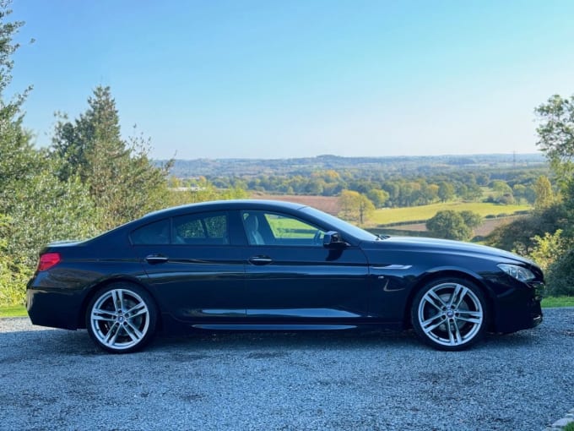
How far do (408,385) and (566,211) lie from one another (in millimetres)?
27197

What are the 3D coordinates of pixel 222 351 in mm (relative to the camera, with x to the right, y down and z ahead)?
(-630, 1329, 5613)

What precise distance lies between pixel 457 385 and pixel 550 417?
0.77 meters

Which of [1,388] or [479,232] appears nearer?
[1,388]

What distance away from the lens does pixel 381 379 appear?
461 centimetres

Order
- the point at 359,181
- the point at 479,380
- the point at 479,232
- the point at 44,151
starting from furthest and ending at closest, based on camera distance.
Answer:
the point at 359,181, the point at 479,232, the point at 44,151, the point at 479,380

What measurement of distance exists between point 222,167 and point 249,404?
251 feet

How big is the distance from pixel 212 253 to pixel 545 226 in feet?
152

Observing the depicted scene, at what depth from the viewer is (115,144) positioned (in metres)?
43.4

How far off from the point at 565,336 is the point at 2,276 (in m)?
17.4

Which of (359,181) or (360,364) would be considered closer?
(360,364)

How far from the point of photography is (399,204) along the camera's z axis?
2739 inches

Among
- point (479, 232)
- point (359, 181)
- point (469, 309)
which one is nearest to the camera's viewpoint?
point (469, 309)

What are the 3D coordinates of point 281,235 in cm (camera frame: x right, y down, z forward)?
(-5, 20, 574)

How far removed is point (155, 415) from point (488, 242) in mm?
51827

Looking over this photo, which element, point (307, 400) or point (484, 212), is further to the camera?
point (484, 212)

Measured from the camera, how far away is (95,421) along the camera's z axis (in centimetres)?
394

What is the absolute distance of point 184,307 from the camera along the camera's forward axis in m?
5.65

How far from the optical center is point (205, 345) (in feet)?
19.4

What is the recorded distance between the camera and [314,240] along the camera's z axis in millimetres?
5648

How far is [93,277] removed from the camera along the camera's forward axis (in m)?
5.69

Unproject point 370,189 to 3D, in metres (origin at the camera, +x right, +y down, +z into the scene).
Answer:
(9.63, -2.95, 66.00)

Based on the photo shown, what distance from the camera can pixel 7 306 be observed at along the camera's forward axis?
50.9 ft
